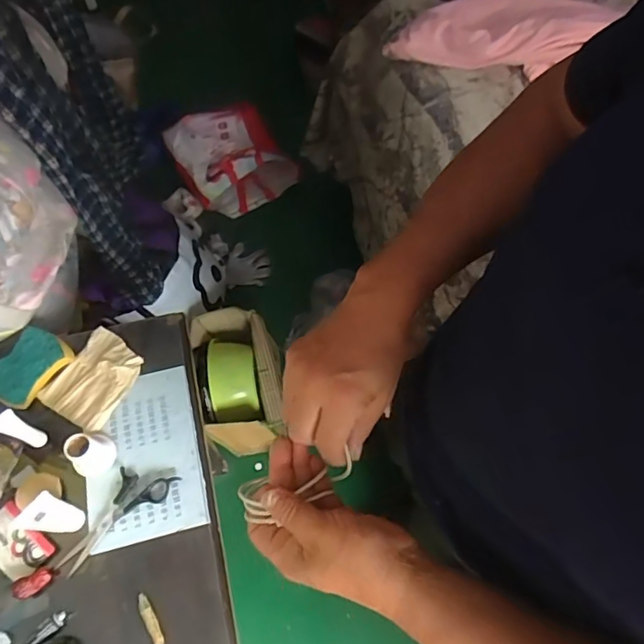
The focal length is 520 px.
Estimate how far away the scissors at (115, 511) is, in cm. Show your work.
Edges: (156, 471), (68, 577)
True span across the line of sight ≈ 16.8 cm
Apparent span = sqrt((156 - 68)^2 + (577 - 471)^2) = 138 px
Distance = focal length * true span / apparent span = 520 * 16.8 / 138 = 63.3 cm
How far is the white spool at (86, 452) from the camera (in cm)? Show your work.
Edges: (63, 454), (117, 454)
True span across the line of sight ≈ 6.6 cm
Apparent span = 117 - 63 = 54 px
Distance = focal length * true span / apparent span = 520 * 6.6 / 54 = 63.6 cm
